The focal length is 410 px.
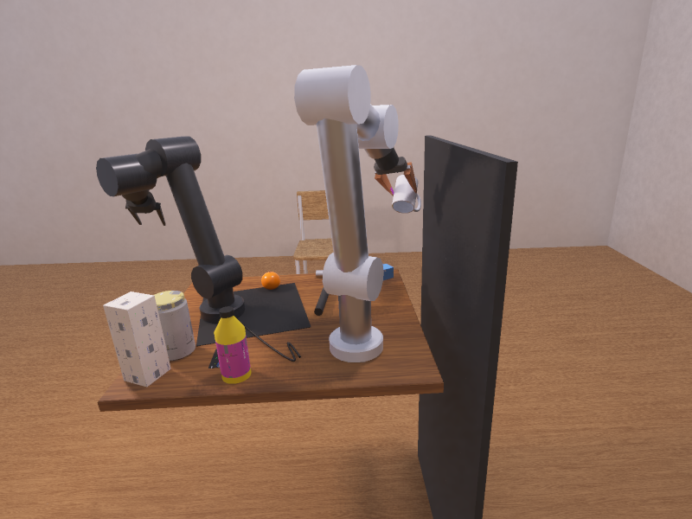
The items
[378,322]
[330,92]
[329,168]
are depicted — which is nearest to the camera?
[330,92]

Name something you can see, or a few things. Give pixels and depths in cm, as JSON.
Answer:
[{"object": "mug", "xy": [405, 195], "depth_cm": 118.4}, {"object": "box", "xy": [137, 337], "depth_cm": 88.1}, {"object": "bottle", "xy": [232, 348], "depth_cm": 88.6}]

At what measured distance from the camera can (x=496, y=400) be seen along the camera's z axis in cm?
214.1

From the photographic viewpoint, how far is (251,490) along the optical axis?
1.695 metres

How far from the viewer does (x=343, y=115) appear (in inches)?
29.25

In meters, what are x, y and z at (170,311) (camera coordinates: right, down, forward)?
(-0.408, 0.122, 0.965)

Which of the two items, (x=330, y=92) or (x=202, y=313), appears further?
(x=202, y=313)

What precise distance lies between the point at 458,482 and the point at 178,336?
0.849 metres

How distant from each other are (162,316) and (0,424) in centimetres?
192.4

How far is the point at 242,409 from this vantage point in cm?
215.6

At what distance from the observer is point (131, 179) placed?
1040 mm

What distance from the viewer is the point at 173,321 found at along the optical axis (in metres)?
0.974

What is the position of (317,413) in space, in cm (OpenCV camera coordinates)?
(-14.7, 78.1, 210.8)

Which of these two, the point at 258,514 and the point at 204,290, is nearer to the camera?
the point at 204,290

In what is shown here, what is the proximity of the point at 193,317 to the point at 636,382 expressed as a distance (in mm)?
2293

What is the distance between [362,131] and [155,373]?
71.0 cm

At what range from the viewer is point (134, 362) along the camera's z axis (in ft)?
2.964

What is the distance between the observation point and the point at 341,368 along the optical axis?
95.3cm
